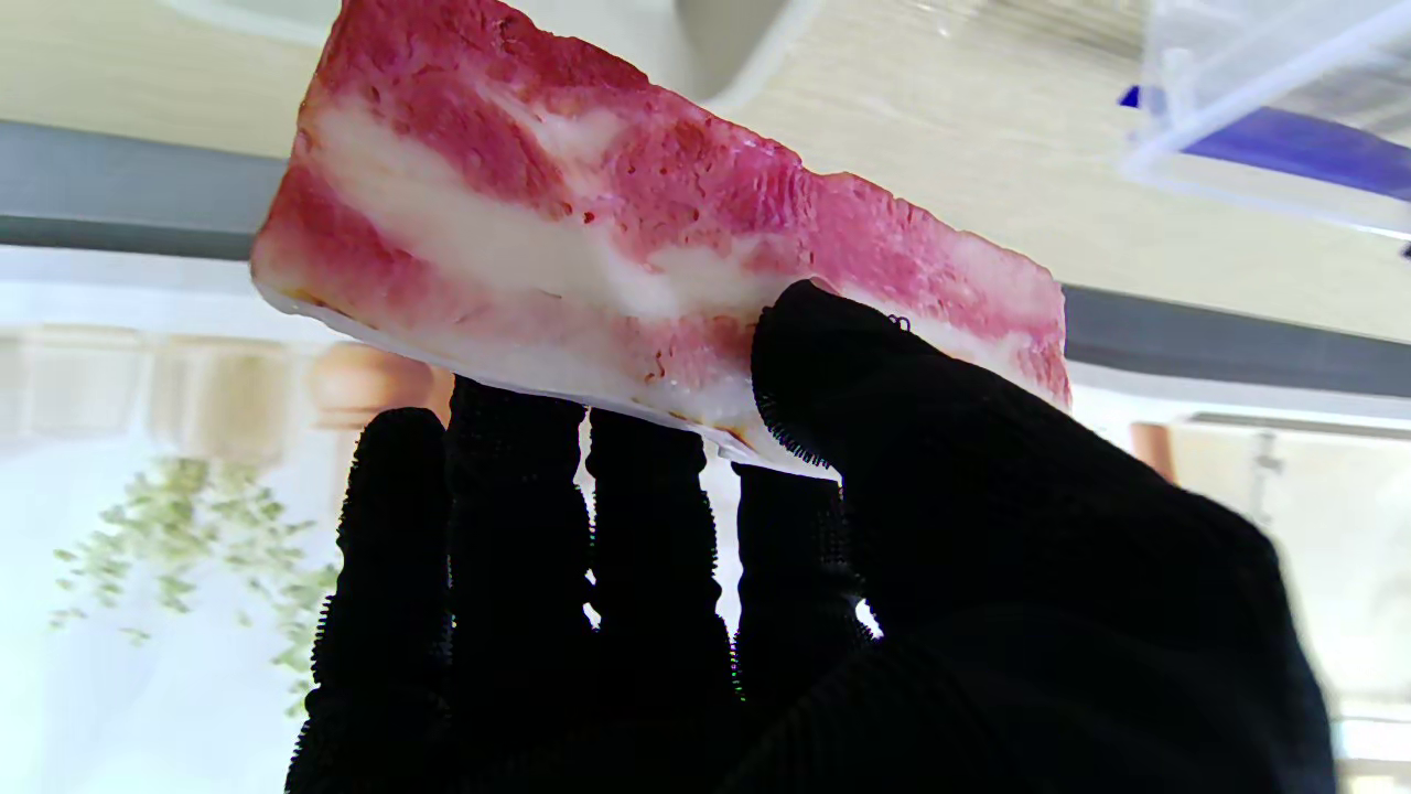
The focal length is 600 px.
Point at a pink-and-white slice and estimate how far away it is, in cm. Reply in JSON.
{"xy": [573, 221], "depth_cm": 9.1}
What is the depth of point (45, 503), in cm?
34.6
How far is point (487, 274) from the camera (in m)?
0.089
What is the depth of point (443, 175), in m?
0.086
